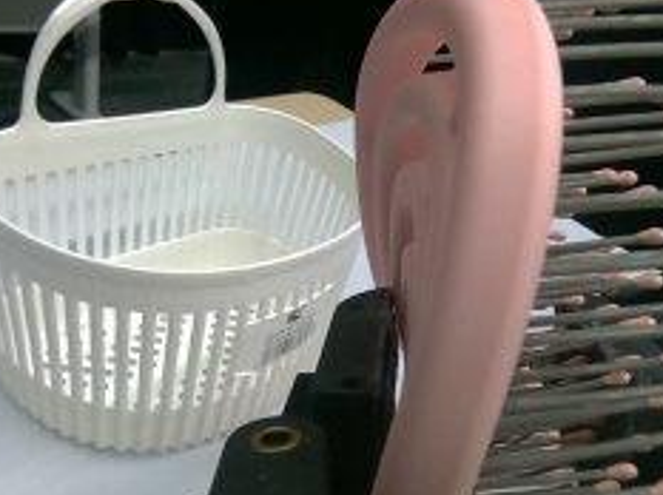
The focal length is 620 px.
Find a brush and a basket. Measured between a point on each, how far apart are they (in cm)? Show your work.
Brush: at (493, 152), depth: about 5.1 cm
Basket: at (163, 237), depth: about 31.8 cm
Offset across the image: about 14.0 cm
Depth offset = 31.8 - 5.1 = 26.7 cm
Straight-line distance = sqrt(offset across the image^2 + depth offset^2) = sqrt(14.0^2 + 26.7^2) = 30.1 cm
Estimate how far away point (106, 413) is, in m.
0.234
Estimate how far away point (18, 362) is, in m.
0.228
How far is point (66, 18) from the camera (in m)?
0.218
